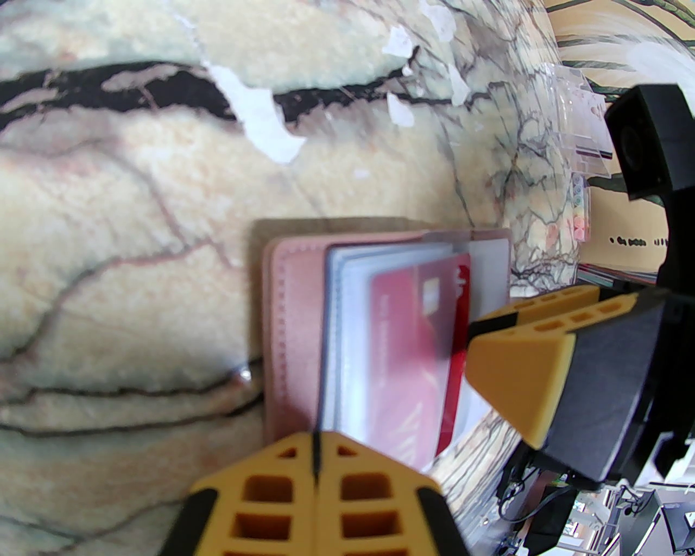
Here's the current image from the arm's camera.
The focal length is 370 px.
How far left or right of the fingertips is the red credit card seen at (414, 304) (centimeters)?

right: 3.6

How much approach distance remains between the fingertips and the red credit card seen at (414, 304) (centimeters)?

2.7

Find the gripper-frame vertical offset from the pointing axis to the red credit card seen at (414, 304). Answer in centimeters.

up: 2.4

